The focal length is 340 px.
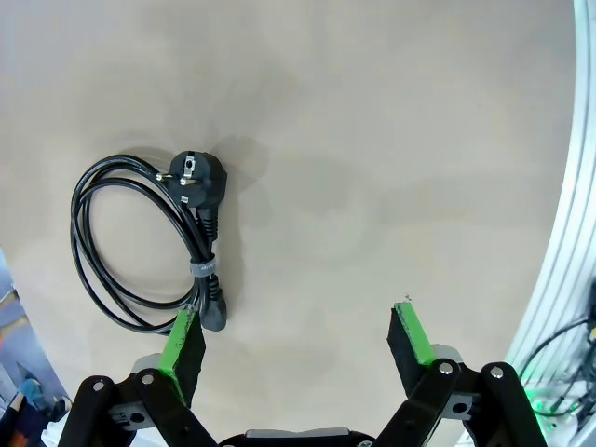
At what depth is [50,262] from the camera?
306 mm

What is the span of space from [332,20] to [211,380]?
350mm

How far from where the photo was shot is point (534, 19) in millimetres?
160

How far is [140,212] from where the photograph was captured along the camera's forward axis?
10.34 inches

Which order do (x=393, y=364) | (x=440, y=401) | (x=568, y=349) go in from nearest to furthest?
1. (x=440, y=401)
2. (x=393, y=364)
3. (x=568, y=349)

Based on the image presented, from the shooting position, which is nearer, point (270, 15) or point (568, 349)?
point (270, 15)

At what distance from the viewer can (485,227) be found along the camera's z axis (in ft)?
0.744

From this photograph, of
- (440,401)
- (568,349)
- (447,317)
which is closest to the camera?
(440,401)

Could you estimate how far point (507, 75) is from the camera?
182 mm

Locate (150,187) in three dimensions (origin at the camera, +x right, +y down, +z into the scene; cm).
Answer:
(-11.7, -3.3, 25.1)

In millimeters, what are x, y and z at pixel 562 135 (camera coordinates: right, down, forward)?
(199, -70, 189)

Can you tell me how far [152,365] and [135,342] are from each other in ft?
0.890

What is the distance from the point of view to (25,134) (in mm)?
249

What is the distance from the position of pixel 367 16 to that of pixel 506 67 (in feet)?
0.332

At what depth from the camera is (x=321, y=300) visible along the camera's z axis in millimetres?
271

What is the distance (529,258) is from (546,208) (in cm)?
4.4

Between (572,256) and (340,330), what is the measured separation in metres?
0.370

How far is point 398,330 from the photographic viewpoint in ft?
0.409

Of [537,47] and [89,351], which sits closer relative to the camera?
[537,47]

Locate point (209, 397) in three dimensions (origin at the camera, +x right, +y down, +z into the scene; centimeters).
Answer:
(-9.9, 19.2, 34.5)

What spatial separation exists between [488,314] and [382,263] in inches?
4.46

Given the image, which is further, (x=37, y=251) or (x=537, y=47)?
(x=37, y=251)

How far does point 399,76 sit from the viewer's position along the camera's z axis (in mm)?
197
